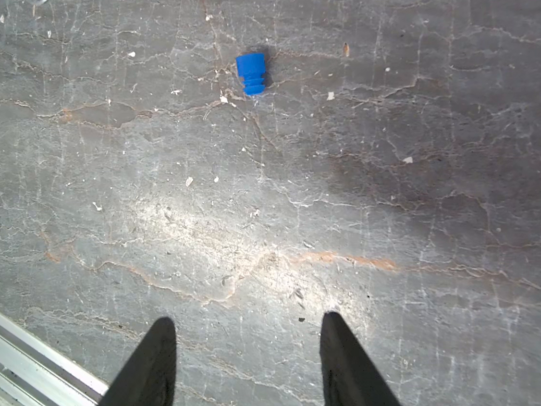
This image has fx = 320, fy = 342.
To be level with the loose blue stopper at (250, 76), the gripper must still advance 0.122 m.
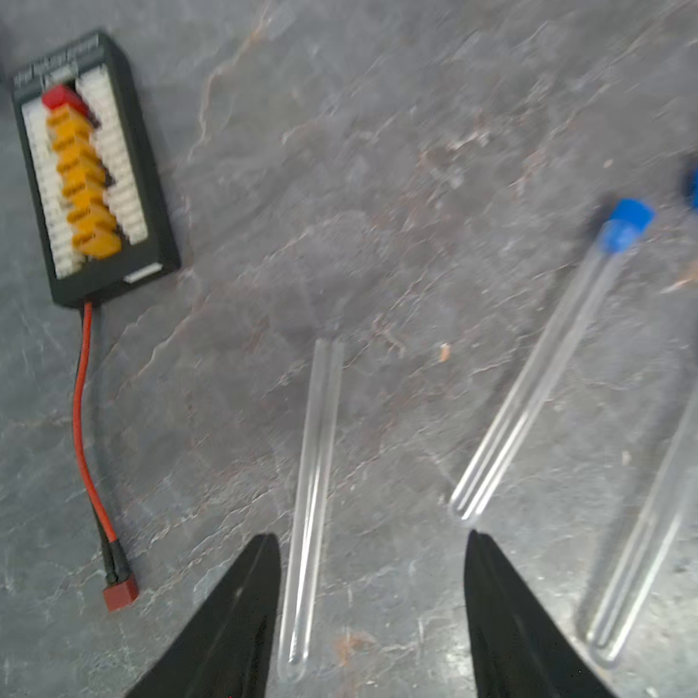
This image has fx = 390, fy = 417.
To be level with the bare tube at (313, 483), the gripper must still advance 0.083 m.
